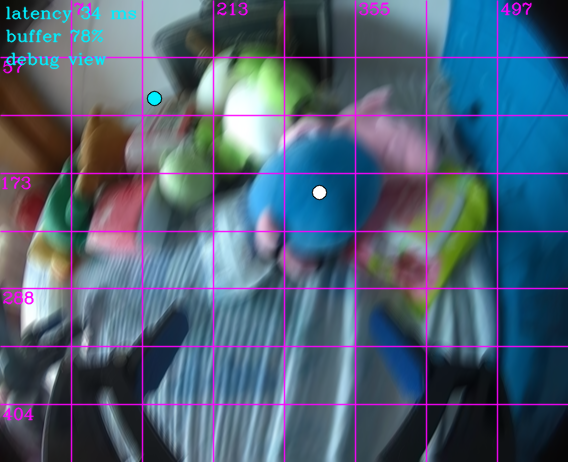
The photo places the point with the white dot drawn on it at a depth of 14 cm.
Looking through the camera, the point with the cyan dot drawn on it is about 41 cm away.
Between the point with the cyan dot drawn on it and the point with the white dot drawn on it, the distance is 57 cm.
